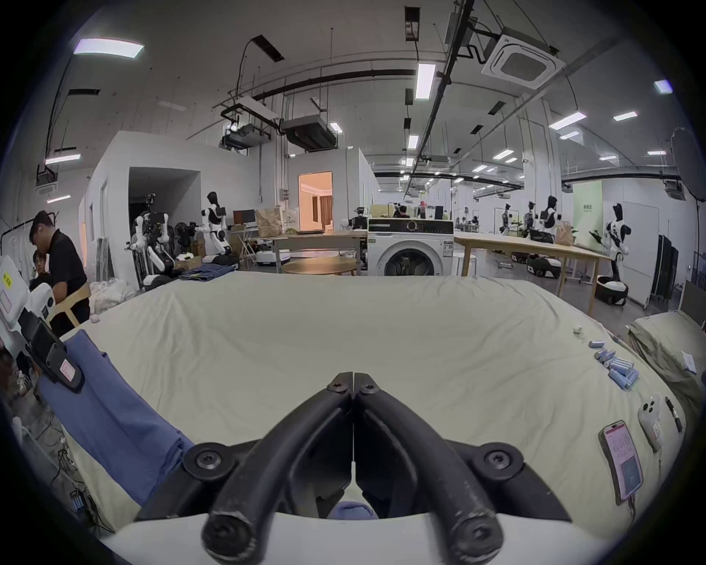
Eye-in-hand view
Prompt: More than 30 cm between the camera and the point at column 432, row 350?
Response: yes

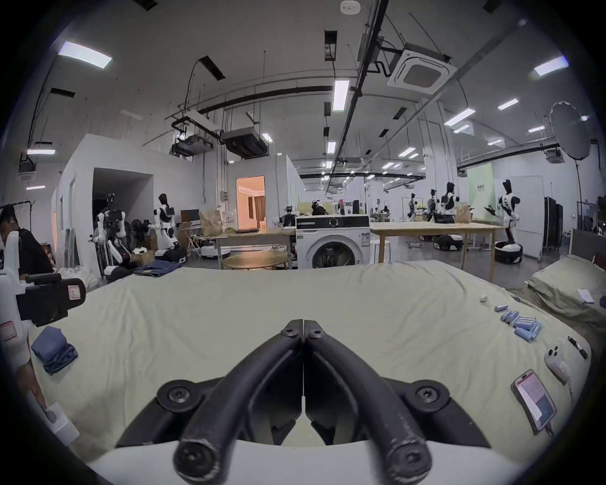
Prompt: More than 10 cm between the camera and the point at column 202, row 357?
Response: yes

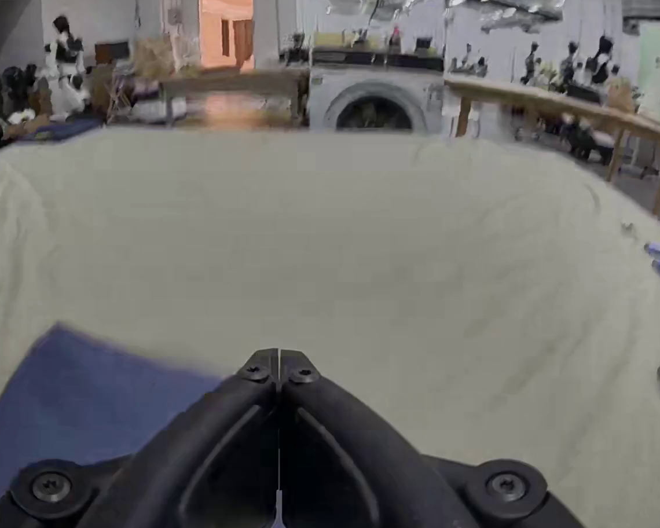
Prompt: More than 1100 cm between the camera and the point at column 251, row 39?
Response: no

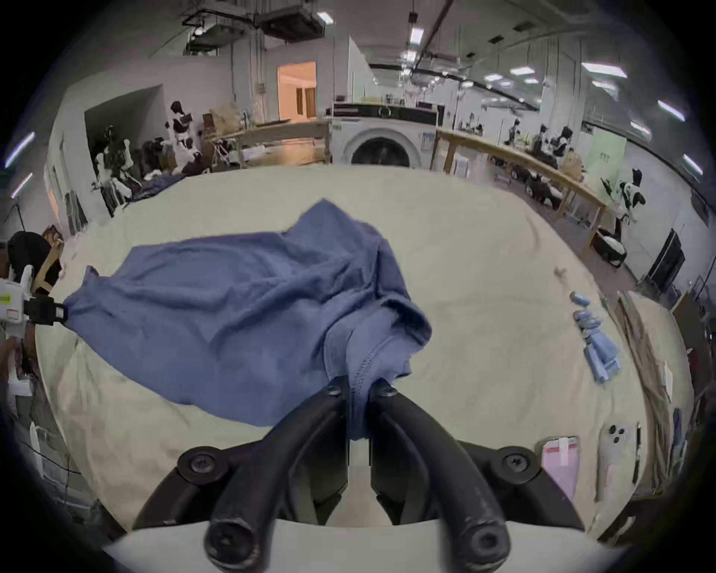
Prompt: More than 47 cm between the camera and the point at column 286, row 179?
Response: yes

